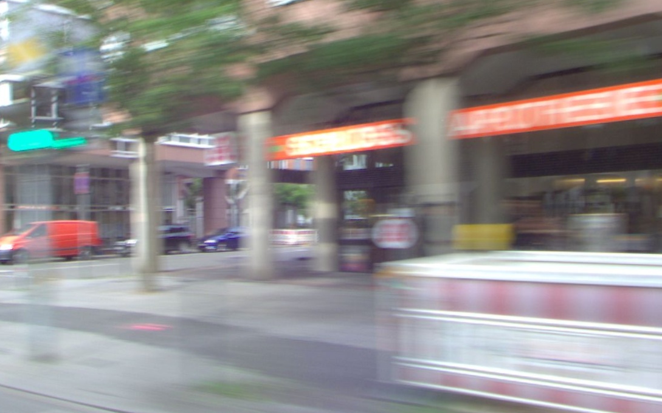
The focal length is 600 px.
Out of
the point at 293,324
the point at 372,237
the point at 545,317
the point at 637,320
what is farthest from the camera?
the point at 372,237

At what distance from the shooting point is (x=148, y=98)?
1041 centimetres

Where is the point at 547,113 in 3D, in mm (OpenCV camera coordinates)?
(3762, -1569, 11055)

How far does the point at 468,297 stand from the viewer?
15.5ft

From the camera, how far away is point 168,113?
12087 mm

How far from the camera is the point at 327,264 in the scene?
17.2m

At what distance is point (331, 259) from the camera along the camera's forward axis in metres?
17.2

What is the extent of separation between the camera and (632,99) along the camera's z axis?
406 inches

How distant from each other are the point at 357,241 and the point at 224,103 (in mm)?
5205

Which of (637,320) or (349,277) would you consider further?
(349,277)

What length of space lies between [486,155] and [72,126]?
10.2 meters

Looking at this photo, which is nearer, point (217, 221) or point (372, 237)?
point (372, 237)

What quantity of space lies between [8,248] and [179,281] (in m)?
13.3

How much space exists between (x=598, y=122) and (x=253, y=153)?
7.98 meters

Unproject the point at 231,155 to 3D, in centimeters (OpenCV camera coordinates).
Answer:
(-295, -146, 1744)

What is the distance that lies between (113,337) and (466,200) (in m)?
9.69

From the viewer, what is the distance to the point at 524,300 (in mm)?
4525

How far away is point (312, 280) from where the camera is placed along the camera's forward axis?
15.1 metres

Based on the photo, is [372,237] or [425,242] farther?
[372,237]

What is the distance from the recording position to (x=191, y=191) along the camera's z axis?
45.6 meters

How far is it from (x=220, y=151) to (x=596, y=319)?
14520 millimetres

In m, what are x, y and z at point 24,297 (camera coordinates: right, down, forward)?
(-6.50, 1.86, 11.99)

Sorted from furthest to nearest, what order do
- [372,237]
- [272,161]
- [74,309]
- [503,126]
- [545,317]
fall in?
[372,237] > [272,161] > [503,126] > [74,309] > [545,317]
